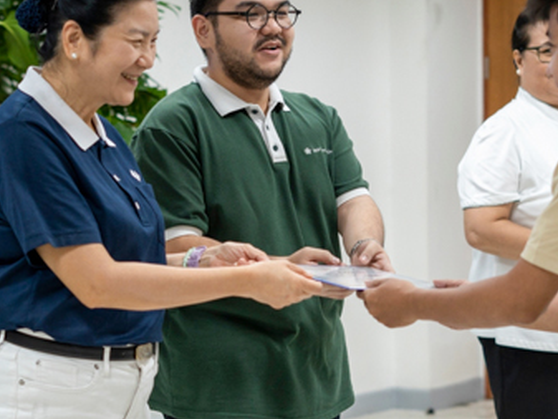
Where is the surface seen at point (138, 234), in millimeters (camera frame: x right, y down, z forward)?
(-231, 41, 2078)

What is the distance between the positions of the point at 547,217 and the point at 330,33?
4.29m

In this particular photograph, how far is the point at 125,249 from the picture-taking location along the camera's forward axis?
2.06 metres

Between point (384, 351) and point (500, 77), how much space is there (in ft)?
4.95

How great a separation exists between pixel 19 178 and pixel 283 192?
25.7 inches

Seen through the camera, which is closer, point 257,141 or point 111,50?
point 111,50

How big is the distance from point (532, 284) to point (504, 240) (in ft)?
3.60

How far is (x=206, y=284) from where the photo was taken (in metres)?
2.01

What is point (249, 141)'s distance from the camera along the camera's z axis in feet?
7.98

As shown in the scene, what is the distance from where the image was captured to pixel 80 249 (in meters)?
1.93

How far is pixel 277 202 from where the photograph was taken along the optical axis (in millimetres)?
2437

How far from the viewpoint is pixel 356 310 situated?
610 cm

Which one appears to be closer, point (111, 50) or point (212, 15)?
point (111, 50)

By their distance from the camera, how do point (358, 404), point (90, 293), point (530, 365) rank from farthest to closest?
1. point (358, 404)
2. point (530, 365)
3. point (90, 293)

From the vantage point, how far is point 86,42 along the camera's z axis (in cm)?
206

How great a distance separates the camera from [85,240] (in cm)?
194

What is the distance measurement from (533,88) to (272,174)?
91 cm

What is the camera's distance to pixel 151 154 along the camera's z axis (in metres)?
2.39

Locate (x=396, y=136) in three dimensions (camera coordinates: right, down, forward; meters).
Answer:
(0.58, -0.36, 6.26)

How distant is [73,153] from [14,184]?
0.38ft

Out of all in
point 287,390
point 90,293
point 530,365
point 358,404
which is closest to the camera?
point 90,293

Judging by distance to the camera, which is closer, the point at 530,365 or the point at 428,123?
the point at 530,365

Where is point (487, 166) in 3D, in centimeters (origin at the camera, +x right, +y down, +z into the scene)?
(49, -10, 299)
